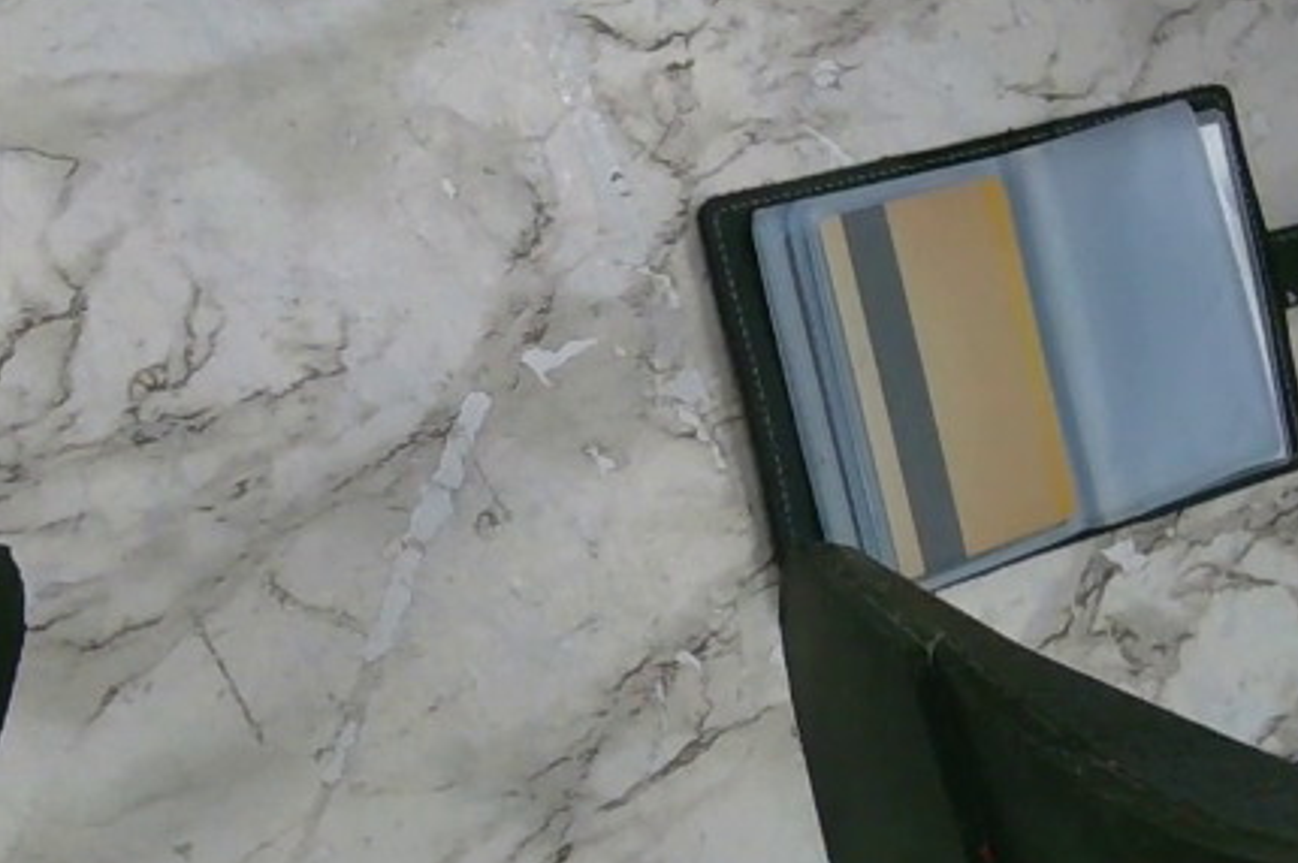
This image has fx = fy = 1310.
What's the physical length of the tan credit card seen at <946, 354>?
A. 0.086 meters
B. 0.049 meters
A

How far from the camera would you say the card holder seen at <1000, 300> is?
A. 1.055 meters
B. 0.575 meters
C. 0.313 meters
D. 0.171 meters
C

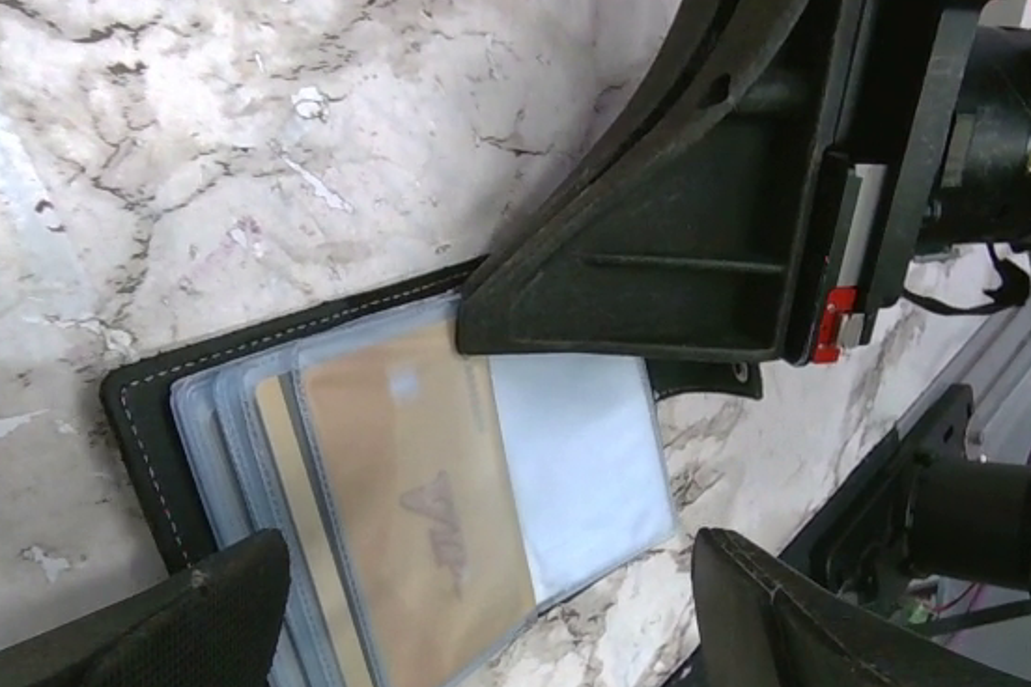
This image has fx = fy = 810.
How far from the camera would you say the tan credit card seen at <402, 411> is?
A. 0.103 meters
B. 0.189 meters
B

